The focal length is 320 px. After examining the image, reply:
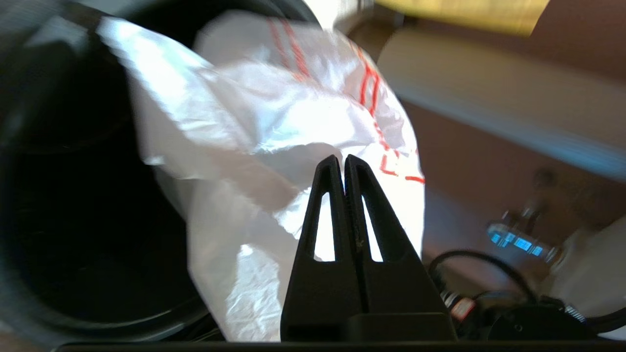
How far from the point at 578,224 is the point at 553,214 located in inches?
2.53

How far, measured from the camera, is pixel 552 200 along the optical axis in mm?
800

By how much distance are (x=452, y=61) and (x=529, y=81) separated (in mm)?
150

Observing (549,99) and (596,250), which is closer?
(549,99)

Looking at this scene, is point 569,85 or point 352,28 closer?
point 569,85

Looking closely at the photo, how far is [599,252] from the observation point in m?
0.72

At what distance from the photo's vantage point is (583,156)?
0.58 m

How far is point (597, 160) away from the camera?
0.58m

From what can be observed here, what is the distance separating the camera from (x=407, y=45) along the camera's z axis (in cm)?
69.1

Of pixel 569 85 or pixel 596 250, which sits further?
pixel 596 250

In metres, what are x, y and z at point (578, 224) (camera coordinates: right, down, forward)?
(0.682, 0.115, 0.800)

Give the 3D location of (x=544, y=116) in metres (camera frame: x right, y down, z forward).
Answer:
(0.441, -0.118, 0.595)

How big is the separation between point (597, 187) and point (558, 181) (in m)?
0.08

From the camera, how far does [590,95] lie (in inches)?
23.09

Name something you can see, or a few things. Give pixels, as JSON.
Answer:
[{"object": "dark bin", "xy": [59, 220]}, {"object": "new bag", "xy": [274, 122]}]

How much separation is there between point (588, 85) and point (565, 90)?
0.04 metres

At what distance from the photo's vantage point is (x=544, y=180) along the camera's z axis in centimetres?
79.2

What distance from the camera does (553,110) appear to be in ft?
1.94
